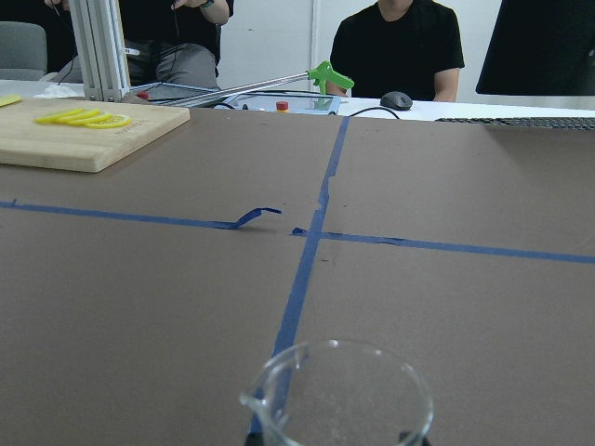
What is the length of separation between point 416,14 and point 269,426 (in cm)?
167.4

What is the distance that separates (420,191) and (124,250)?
0.277m

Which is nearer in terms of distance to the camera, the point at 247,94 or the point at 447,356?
the point at 447,356

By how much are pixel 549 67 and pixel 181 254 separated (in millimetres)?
683

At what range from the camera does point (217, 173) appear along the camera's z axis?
459 millimetres

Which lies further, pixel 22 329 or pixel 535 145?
pixel 535 145

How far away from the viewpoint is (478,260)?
31.5 centimetres

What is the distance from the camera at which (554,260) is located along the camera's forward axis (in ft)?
1.040

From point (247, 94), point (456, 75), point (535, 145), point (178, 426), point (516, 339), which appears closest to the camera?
point (178, 426)

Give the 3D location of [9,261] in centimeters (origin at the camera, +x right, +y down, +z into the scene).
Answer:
(-20.1, 2.8, 29.8)

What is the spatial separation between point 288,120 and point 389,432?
542mm

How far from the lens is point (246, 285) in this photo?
27.9 centimetres

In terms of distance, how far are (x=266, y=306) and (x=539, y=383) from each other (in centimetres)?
15.0

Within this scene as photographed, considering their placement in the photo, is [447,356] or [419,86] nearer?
[447,356]

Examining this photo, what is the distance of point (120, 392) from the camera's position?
0.662 feet

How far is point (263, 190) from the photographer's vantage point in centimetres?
42.1

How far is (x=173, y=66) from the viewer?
1569mm

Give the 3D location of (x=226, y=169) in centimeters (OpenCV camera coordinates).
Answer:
(-7.9, -5.7, 46.8)

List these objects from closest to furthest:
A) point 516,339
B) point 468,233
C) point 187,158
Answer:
point 516,339
point 468,233
point 187,158

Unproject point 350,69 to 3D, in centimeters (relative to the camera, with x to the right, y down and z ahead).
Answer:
(19.9, -58.1, 163.7)

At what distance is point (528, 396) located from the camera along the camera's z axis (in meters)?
0.205

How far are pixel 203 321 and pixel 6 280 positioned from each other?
0.140m

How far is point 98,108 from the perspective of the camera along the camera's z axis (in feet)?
2.072
